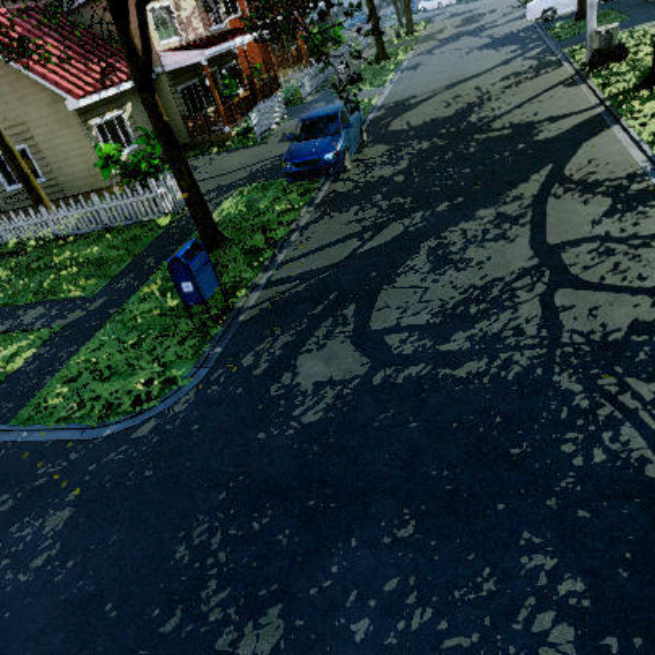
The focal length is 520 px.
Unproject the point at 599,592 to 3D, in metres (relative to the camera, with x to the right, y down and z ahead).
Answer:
(1.93, 1.89, 3.71)

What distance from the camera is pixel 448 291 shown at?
7724 mm

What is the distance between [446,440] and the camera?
208 inches

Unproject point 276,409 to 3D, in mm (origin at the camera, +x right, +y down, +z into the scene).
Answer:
(-642, 1021, 6388)

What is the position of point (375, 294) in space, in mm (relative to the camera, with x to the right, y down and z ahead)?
(738, -513, 8204)

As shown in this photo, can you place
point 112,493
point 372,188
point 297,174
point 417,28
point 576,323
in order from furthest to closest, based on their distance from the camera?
point 417,28
point 297,174
point 372,188
point 576,323
point 112,493

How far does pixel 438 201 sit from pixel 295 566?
27.1ft

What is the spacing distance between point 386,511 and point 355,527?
32cm

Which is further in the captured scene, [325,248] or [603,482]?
[325,248]

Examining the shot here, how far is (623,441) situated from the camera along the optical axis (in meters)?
4.74

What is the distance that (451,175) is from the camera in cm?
1189

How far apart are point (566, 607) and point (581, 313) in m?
3.79

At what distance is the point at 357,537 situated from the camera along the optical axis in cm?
457

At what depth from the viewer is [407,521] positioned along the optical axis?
15.0ft

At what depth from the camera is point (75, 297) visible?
11.5m

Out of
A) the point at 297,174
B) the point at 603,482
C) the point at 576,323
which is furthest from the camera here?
the point at 297,174

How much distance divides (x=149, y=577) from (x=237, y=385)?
2828mm

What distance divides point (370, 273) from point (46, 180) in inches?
635

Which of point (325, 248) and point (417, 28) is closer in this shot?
point (325, 248)

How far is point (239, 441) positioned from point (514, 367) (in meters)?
3.29

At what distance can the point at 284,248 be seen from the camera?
10882mm

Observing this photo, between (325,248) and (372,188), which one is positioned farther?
(372,188)

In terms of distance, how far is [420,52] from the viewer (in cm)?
3145
